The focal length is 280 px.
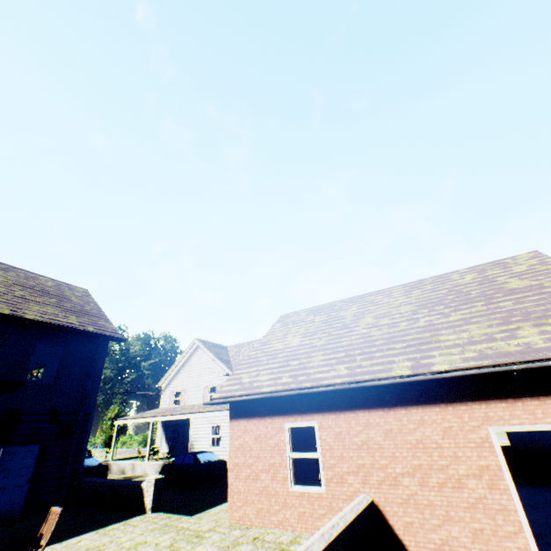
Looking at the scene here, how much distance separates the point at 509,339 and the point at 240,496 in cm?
829

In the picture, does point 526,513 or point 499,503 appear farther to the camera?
point 526,513

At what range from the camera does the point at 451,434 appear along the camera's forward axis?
6.26 metres

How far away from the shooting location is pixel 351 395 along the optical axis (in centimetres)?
761

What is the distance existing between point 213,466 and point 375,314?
496 inches

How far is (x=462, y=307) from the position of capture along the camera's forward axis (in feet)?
29.4

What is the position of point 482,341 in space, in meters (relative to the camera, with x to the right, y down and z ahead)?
(5.12, 1.65, 6.99)

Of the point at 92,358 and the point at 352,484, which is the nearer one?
the point at 352,484

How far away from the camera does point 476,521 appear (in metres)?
5.58

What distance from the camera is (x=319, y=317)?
42.8 feet

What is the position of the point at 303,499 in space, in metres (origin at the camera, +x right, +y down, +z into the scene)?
(0.73, 5.80, 7.28)

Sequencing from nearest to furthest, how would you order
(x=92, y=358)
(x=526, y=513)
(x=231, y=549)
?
(x=231, y=549) → (x=526, y=513) → (x=92, y=358)

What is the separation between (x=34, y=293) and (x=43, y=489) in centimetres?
893

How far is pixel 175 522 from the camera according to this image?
833cm

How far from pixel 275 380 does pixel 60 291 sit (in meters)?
15.1

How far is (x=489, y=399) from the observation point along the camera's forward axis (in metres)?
6.14

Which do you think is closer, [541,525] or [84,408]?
[541,525]

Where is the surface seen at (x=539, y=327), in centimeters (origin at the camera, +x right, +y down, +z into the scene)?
(624, 124, 668)

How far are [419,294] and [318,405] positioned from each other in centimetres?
623

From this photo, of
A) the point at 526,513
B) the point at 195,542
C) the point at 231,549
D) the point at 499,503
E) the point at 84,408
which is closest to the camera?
the point at 499,503

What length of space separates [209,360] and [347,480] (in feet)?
82.5

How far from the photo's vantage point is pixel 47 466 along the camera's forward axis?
1132 centimetres

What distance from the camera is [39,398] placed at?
11.7 m
